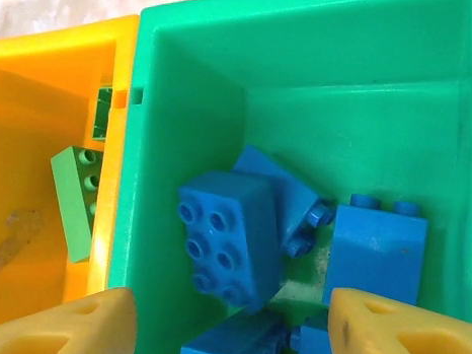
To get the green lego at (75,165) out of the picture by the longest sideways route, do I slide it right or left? Right
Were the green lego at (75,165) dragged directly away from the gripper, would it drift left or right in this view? Left
